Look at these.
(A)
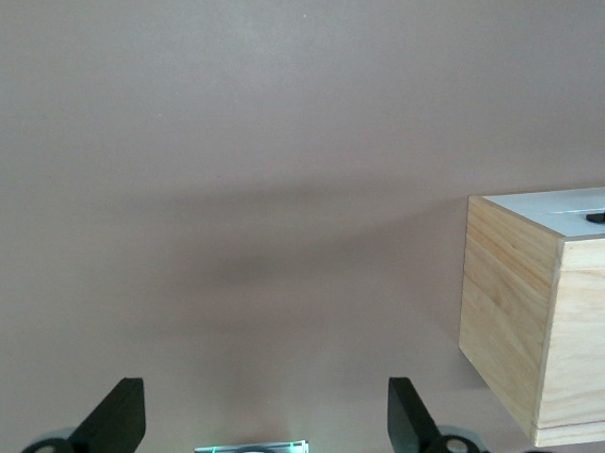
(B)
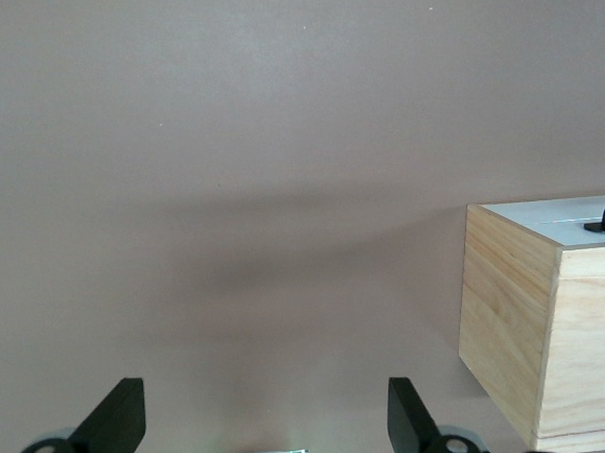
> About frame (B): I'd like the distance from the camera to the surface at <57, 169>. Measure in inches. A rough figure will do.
21 inches
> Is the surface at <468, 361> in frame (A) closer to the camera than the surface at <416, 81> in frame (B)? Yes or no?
No
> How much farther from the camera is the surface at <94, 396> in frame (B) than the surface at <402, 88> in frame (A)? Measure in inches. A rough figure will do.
4 inches
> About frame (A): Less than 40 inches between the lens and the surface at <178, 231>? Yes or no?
Yes
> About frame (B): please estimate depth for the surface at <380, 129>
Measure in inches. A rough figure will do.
22 inches
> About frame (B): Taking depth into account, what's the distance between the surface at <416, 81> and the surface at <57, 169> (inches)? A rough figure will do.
19 inches
